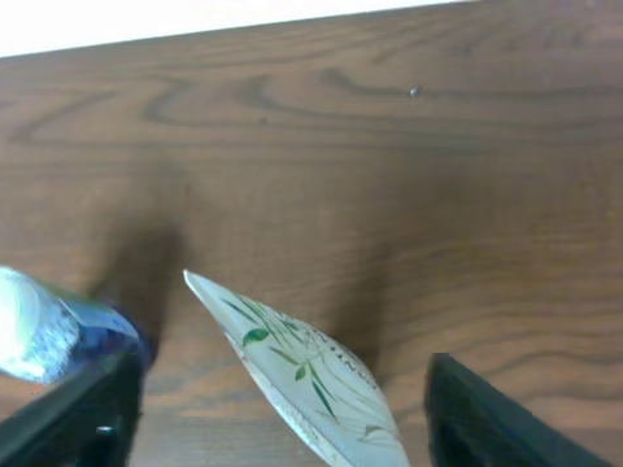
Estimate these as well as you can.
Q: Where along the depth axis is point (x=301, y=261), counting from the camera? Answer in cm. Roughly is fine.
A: Roughly 32 cm.
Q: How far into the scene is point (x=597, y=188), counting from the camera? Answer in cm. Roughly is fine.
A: Roughly 32 cm.
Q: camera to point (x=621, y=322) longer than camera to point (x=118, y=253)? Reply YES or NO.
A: NO.
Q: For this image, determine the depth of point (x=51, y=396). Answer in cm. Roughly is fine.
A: Roughly 7 cm.
